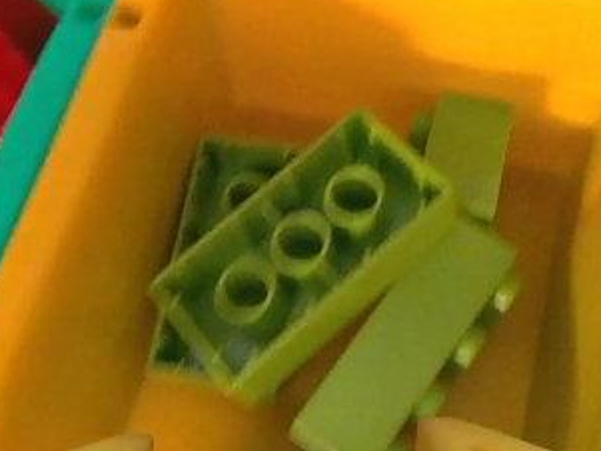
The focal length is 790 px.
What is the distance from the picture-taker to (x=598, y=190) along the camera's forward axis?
0.183 m

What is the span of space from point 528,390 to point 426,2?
102 millimetres

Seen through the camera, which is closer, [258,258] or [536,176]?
[258,258]

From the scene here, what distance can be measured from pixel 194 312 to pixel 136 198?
1.14 inches

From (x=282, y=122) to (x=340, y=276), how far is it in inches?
2.84

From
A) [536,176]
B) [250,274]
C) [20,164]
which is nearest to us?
[20,164]

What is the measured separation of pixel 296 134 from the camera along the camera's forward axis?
0.765 ft

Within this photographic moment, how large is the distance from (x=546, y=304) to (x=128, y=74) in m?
0.124

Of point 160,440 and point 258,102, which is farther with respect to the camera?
point 258,102

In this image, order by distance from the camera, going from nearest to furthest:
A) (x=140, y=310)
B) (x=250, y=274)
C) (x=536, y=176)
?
(x=250, y=274)
(x=140, y=310)
(x=536, y=176)

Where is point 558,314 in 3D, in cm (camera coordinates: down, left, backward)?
(2.1, -6.3, -19.7)

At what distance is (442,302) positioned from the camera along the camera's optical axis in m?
0.183

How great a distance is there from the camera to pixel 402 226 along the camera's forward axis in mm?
175

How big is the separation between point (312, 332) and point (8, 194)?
69mm

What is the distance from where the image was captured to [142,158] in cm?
17.3

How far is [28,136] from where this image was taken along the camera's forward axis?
15.5cm

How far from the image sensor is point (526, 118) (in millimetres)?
203

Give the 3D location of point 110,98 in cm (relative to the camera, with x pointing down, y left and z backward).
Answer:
(-2.6, 3.8, -15.5)

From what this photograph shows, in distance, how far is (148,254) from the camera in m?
0.190

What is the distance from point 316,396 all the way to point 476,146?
7.2cm

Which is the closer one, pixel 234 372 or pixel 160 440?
pixel 234 372

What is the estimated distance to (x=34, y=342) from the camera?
0.474 ft

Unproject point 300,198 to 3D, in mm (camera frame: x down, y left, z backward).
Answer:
(-6, 0, -184)
